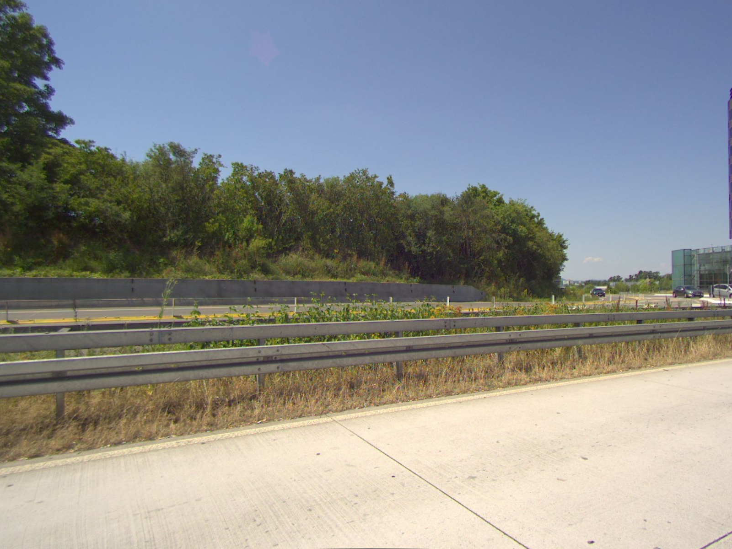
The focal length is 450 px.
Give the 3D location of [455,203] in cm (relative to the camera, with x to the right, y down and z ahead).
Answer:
(723, -547, 3622)

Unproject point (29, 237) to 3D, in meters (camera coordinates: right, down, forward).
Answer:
(-13.46, -1.41, 18.40)

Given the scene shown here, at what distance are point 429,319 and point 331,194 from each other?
2146 centimetres

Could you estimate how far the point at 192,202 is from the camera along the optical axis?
23.3m

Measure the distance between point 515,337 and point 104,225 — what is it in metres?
19.9

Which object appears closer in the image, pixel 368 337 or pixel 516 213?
pixel 368 337

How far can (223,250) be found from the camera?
21771mm

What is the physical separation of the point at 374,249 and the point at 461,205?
8.41m

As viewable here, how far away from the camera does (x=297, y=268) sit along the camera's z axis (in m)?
23.6

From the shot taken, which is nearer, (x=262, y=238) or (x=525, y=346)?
(x=525, y=346)

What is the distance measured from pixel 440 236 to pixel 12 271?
22338 millimetres

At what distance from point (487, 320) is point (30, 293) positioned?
16814 millimetres

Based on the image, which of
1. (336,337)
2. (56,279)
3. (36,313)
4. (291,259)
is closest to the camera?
(336,337)

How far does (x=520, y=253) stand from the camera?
143 ft

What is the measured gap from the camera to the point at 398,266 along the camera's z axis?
29.3 meters

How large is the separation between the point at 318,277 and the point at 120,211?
9.28 m

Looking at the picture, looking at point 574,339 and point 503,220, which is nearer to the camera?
point 574,339

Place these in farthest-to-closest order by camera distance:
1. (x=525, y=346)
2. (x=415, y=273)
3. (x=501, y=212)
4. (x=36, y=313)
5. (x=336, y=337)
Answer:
(x=501, y=212) → (x=415, y=273) → (x=36, y=313) → (x=525, y=346) → (x=336, y=337)

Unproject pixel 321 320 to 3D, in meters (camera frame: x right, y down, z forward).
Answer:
(-0.68, 0.69, 6.93)

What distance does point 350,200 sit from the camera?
104 feet

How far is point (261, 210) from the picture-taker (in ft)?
89.8

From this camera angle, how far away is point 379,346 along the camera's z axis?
6.02m

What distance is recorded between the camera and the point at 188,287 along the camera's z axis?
1951 cm
